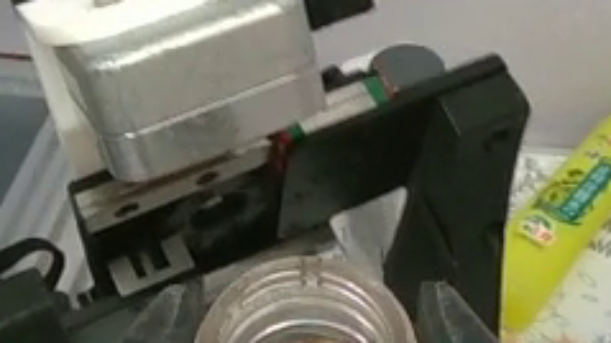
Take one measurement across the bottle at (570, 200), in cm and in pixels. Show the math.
True size ≈ 3.9 cm
Endpoints: (547, 183), (600, 223)
Size in the image = √((600 - 547)² + (223 - 183)²) = 66 px
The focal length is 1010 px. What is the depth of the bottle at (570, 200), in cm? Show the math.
Depth = focal length × true size / size in the image = 1010 × 3.9 / 66 = 59.7 cm
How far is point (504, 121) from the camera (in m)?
0.231
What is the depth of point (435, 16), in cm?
65.9
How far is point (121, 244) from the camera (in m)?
0.252
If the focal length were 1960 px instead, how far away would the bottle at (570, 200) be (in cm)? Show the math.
Depth = focal length × true size / size in the image = 1960 × 3.9 / 66 = 115.8 cm
